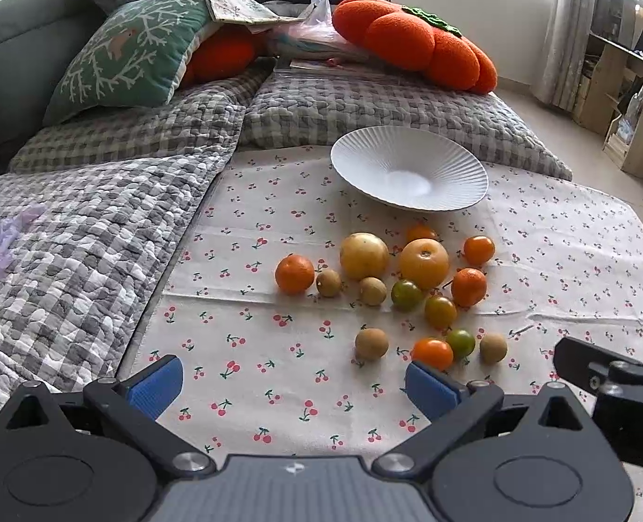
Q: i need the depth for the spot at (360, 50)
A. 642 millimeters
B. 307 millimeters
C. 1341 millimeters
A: A.
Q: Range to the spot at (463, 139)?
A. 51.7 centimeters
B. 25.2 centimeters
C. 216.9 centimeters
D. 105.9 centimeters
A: A.
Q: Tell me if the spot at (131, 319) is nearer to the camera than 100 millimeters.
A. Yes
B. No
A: B.
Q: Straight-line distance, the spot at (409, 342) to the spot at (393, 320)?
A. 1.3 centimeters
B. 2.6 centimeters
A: B.
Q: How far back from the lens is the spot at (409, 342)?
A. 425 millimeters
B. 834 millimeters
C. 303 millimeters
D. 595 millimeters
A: C.
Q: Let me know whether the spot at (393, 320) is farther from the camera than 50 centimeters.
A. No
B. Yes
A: A.
